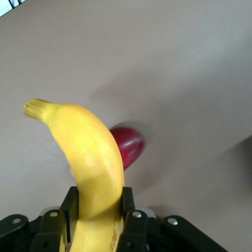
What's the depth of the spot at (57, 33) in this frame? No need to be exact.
~13 in
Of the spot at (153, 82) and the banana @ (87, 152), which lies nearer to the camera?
the banana @ (87, 152)
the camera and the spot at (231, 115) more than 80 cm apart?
no
